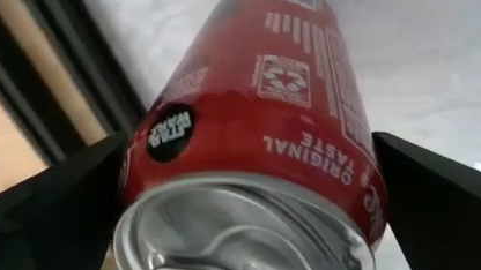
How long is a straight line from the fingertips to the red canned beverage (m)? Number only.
0.043
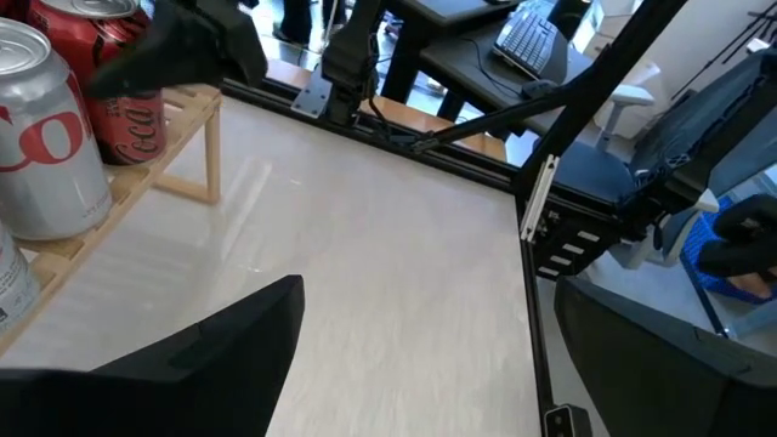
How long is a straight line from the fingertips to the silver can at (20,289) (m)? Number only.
0.238
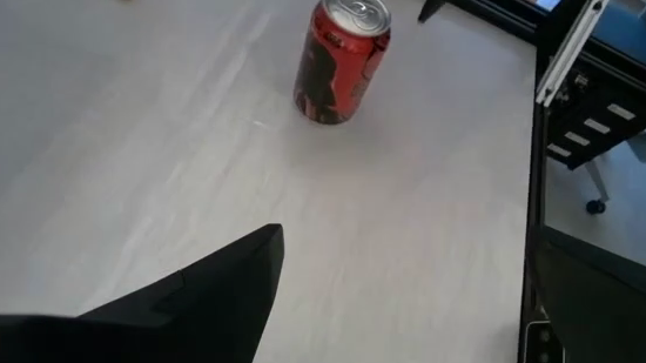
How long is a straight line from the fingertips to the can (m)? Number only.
0.220
